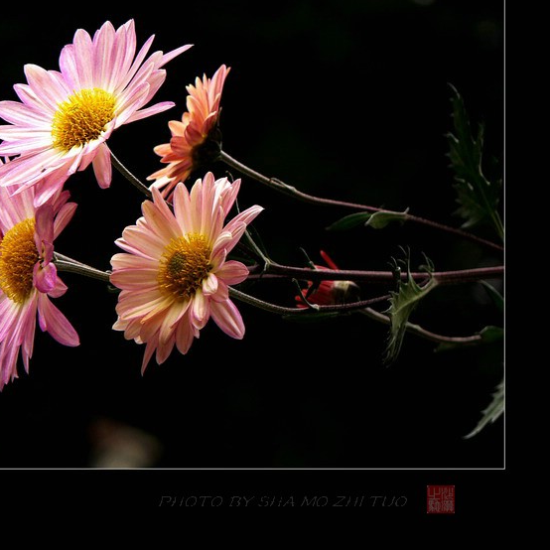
measured depth of the thin branch at pixel (346, 205)	0.286 m.
depth at the green leaf at pixel (472, 172)	0.316 m.
est. distance the yellow pollen disc at pixel (17, 260) to the green leaf at pixel (472, 172)	0.118 m.
